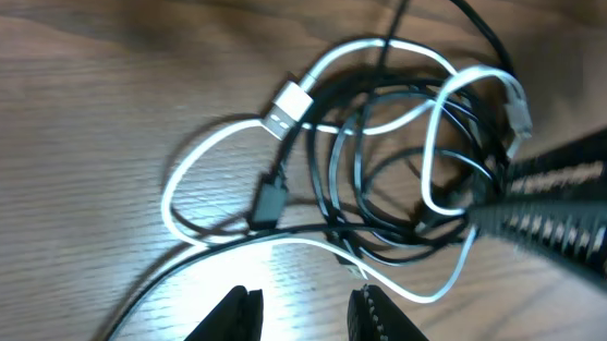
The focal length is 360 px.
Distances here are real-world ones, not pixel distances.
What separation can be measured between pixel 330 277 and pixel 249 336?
13.6 cm

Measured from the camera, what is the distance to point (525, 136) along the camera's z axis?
221 mm

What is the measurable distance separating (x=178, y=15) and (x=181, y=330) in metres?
0.161

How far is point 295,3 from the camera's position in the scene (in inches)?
6.60

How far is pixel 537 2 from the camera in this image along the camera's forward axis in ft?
0.683

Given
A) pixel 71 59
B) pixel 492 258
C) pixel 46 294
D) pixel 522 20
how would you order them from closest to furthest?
pixel 71 59 < pixel 46 294 < pixel 522 20 < pixel 492 258

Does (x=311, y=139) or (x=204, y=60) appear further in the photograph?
(x=311, y=139)

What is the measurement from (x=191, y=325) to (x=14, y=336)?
0.081 metres

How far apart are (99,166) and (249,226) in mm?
77

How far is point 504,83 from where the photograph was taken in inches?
8.36

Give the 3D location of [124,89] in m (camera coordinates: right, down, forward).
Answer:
(-0.078, -0.035, 0.155)

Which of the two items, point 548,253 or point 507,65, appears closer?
point 548,253

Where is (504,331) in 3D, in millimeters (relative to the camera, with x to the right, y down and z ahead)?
(164, 132, 281)

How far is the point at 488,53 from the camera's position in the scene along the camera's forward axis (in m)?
0.207

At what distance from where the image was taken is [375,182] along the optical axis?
207 millimetres

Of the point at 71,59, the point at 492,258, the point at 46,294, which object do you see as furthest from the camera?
the point at 492,258

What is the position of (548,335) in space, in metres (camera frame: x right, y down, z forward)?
(0.215, 0.144, 0.301)

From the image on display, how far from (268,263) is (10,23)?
0.156 m

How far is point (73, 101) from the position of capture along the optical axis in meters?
0.151

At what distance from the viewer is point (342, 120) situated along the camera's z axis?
19.0cm

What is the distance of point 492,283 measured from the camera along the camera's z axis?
0.261m

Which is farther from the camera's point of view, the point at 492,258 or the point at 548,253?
the point at 492,258

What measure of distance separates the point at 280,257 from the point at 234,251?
2.7 cm
